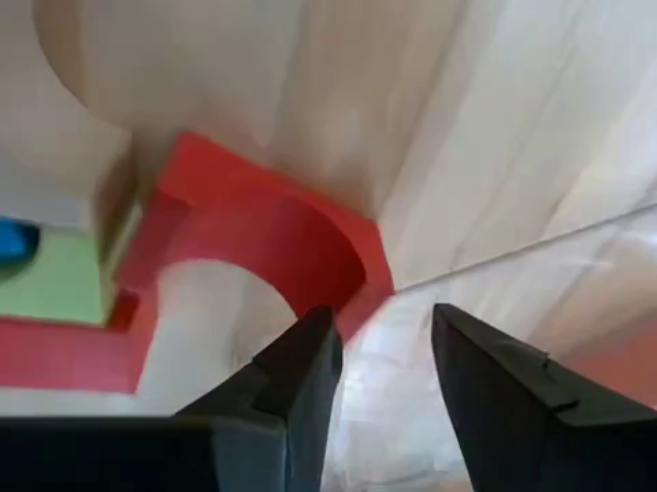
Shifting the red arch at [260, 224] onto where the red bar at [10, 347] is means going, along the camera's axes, 6.4cm left, 3.3cm down and 0.8cm back.
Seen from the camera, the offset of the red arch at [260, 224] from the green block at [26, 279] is 5.2cm right, 1.4cm up and 1.9cm forward.
